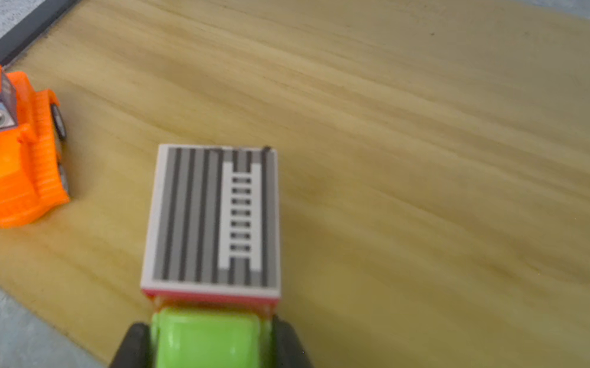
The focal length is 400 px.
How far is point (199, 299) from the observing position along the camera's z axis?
0.255ft

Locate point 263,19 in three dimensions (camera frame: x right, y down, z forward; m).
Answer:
(-0.015, -0.070, 0.172)

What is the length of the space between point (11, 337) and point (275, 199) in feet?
0.30

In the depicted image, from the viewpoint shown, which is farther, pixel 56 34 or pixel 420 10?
pixel 420 10

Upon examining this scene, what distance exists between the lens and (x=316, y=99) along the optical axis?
0.15m

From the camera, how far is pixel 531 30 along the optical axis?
0.615ft

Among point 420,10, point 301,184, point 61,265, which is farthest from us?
point 420,10

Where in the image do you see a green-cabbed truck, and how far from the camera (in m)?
(211, 219), 0.079 m

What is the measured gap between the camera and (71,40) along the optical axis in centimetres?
15.2

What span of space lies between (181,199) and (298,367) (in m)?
0.04

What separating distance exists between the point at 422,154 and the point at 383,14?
7.1cm

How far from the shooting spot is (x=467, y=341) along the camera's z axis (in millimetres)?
119

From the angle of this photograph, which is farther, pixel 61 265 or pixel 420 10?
pixel 420 10

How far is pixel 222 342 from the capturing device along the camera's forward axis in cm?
7.8

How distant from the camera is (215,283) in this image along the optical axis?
0.07 m

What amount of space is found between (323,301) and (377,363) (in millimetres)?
17

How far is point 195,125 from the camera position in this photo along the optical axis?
0.456ft

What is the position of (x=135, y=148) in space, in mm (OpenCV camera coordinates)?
(-56, -11, 131)
